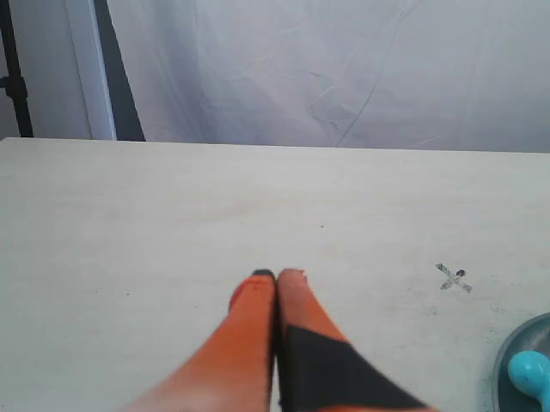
(1) Say whether the plate at pixel 508,352 is less than 0.1 m from the pincer tips. Yes or no?
Solution: No
